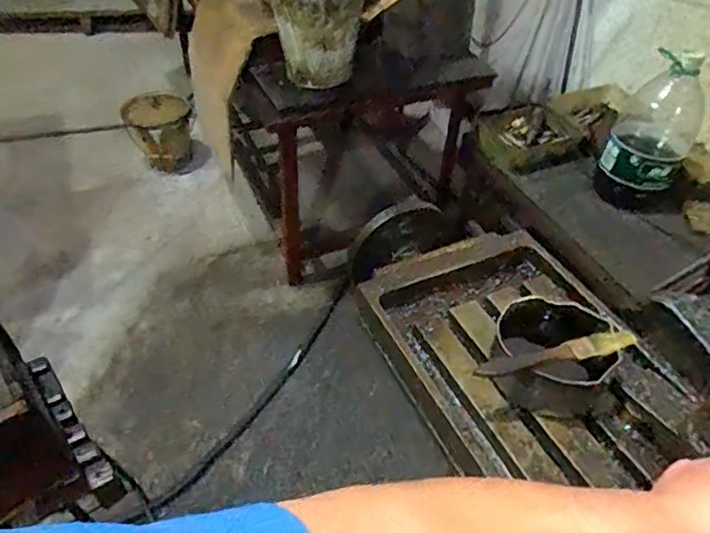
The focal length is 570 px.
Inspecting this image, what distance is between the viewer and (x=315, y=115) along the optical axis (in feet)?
5.283

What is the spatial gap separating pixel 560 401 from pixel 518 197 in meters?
1.207

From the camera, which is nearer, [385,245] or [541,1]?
[385,245]

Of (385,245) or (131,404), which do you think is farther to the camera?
(131,404)

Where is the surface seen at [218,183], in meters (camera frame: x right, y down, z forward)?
(-0.501, -0.303, 2.066)

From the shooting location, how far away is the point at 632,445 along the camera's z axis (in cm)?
53.1

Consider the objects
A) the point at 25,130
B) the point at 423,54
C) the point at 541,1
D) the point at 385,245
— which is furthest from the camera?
the point at 25,130

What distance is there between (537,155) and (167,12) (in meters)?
1.453

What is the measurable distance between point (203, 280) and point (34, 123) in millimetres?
1084

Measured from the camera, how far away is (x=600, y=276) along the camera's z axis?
1.593 meters

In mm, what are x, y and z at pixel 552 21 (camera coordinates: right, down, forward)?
(695, -866, 2048)

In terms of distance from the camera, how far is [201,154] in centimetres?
227.2

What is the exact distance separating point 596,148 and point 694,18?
513 mm

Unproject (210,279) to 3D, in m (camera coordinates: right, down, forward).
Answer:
(-0.466, 0.041, 1.805)

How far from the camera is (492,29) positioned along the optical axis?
6.836 feet

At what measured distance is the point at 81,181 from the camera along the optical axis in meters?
2.367

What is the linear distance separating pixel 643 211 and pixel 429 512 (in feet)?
4.507

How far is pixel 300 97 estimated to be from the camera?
4.906 ft

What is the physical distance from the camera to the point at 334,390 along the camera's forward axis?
1.629 metres

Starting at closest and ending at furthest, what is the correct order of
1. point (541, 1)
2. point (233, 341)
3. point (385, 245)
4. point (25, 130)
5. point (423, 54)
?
1. point (385, 245)
2. point (423, 54)
3. point (233, 341)
4. point (541, 1)
5. point (25, 130)

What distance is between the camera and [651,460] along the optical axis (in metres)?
0.525

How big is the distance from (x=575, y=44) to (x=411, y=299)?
1.669 m
